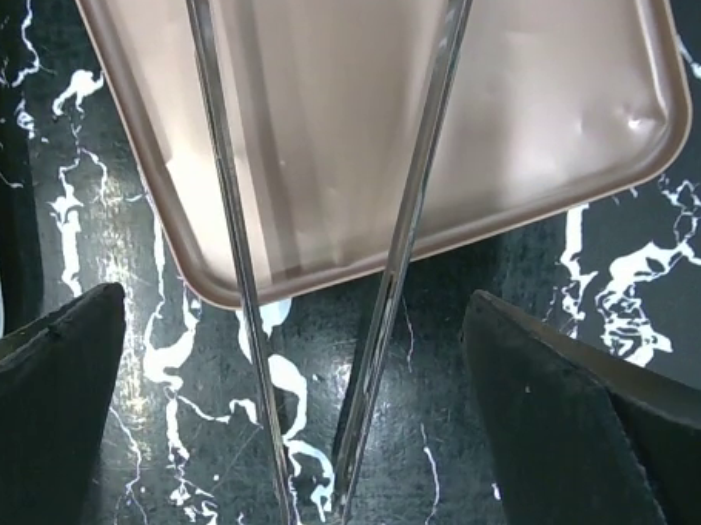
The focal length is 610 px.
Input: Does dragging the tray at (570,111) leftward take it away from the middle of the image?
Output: No
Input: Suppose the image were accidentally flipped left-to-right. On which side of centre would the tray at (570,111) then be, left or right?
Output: Left
